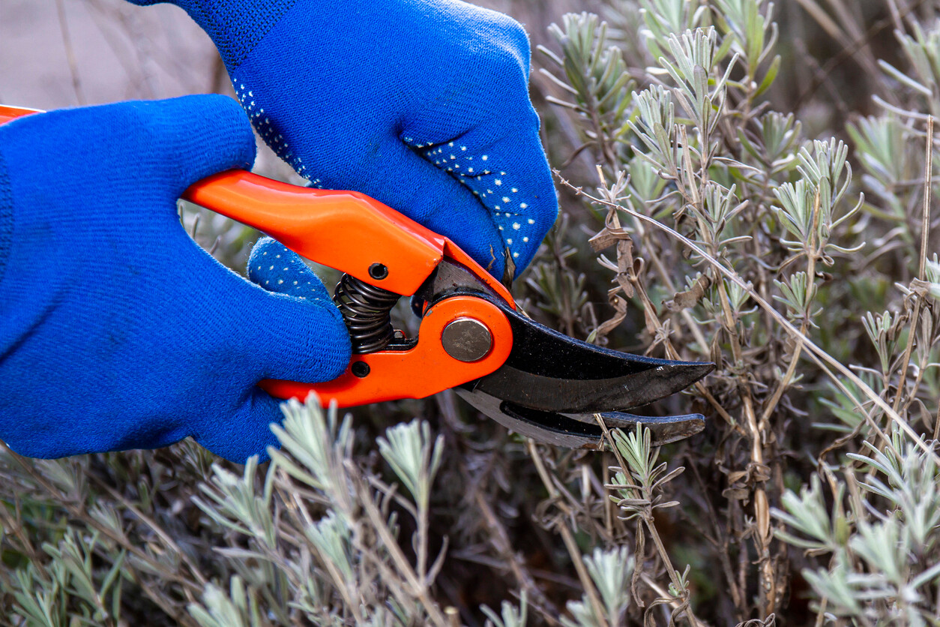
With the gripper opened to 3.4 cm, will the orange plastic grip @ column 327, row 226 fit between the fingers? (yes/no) yes
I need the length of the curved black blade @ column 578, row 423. around 6.6 cm
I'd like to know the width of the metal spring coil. around 1.5 cm
